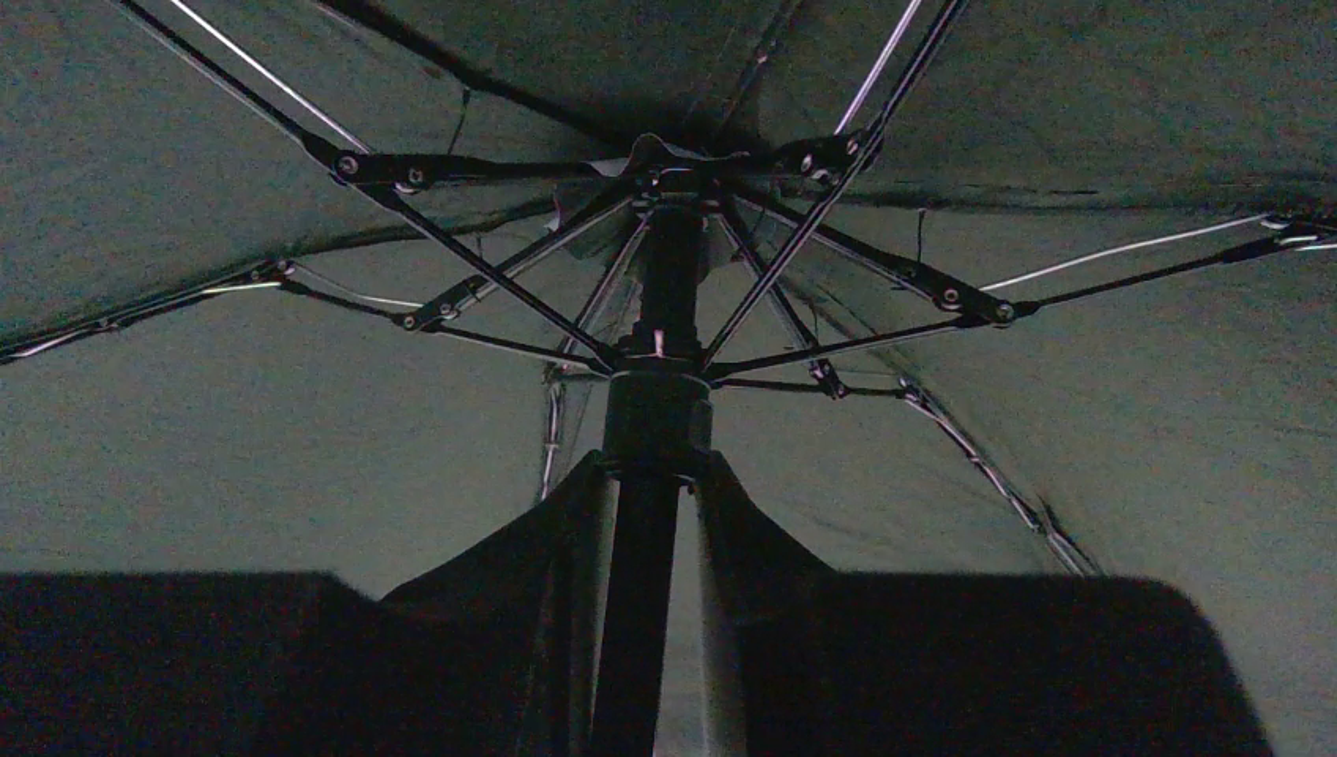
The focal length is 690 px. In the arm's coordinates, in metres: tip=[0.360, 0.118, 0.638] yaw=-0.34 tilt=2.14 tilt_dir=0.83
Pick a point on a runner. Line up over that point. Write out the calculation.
Runner: at (658, 410)
Where the gripper would land: (654, 461)
Gap right in the picture ≈ 0.006 m
Gap up in the picture ≈ 0.005 m
Picture right, in the arm's axes = (cos(yaw), sin(yaw)) = (cos(-0.34), sin(-0.34)) = (0.943, -0.333)
Picture up, in the arm's axes = (-sin(yaw), cos(yaw)) = (0.333, 0.943)
Move = gap right * picture right + gap up * picture up = 0.006 * (0.943, -0.333) + 0.005 * (0.333, 0.943) = (0.007, 0.003) m
Goal = tip + move = (0.360, 0.118) + (0.007, 0.003) = (0.367, 0.121) m
Length of the move = sqrt(0.007^2 + 0.003^2) = 0.008 m
Lined up before the move (within 0.02 m)? 0.008 < 0.02, so yes
